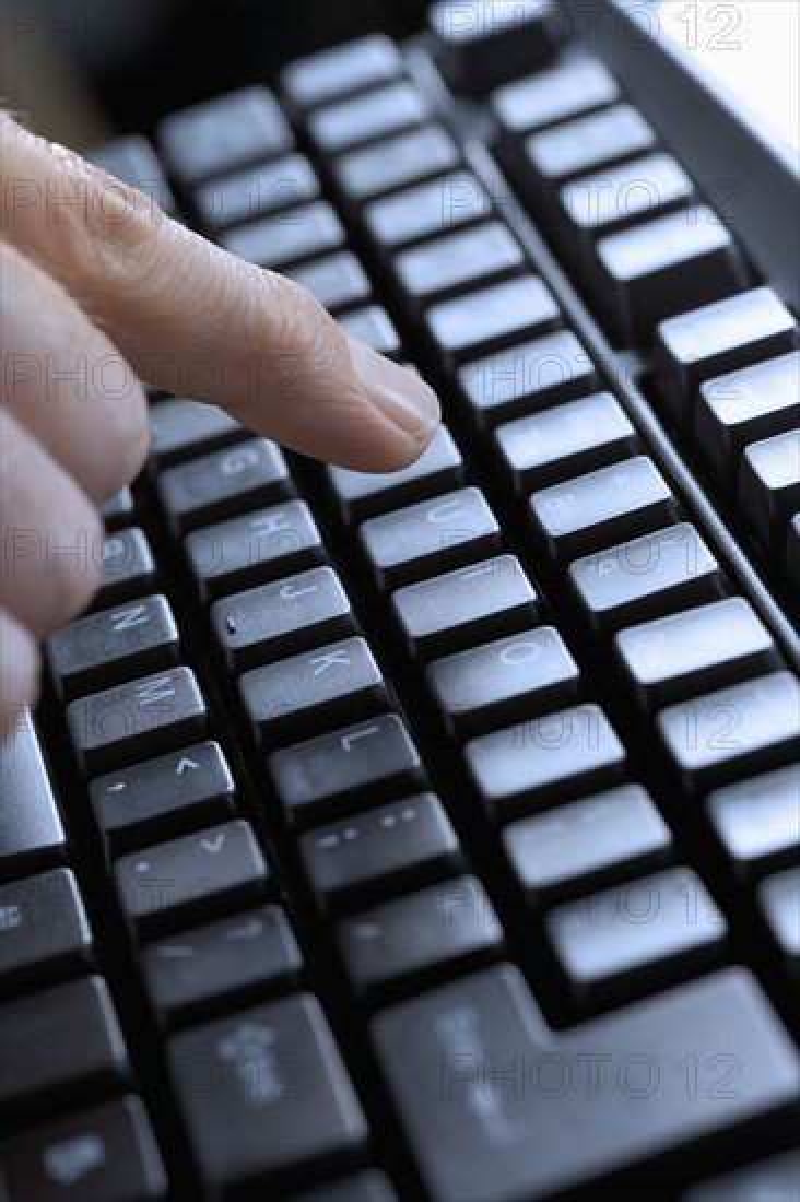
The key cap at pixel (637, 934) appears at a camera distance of 21 centimeters.
